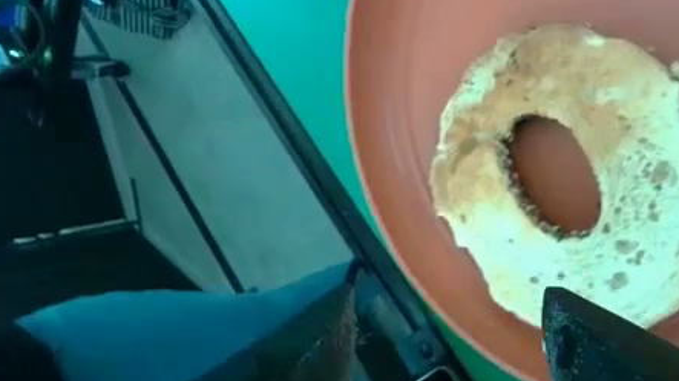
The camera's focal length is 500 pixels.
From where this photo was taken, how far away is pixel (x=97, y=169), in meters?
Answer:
2.350 meters from the camera.
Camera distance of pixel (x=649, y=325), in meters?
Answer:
Roughly 0.131 meters from the viewpoint.
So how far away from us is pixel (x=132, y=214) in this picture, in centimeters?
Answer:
Depth: 237.7 centimeters.
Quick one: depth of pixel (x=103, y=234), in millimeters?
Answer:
Roughly 2293 millimeters.
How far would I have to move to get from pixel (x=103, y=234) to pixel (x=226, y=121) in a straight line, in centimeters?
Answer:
Somewhere around 94.0 centimeters.
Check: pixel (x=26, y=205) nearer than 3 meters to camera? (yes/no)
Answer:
yes
